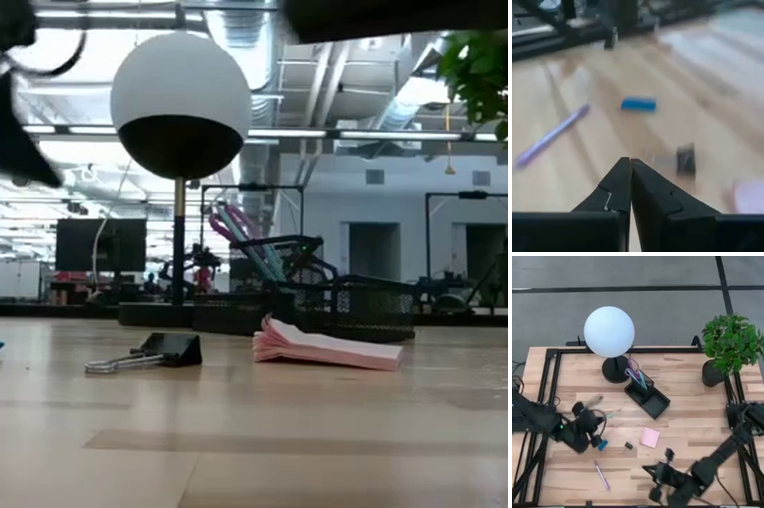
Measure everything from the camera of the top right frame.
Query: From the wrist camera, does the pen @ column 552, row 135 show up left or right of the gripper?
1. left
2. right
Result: 1
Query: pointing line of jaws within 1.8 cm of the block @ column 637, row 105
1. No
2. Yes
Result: 1
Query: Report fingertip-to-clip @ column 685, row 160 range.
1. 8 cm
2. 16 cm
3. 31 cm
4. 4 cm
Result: 2
